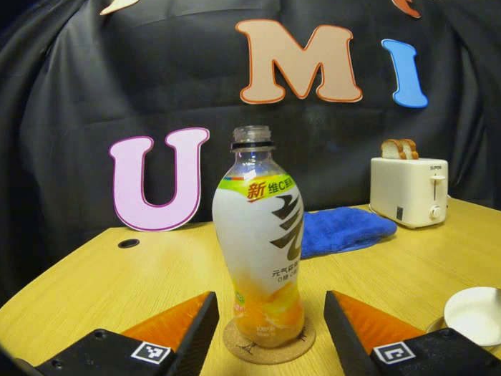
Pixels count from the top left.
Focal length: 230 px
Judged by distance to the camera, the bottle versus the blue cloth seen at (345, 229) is closer.
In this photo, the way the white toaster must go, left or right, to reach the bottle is left.
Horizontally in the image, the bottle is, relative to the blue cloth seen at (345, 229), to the left.
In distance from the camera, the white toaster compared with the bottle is farther.
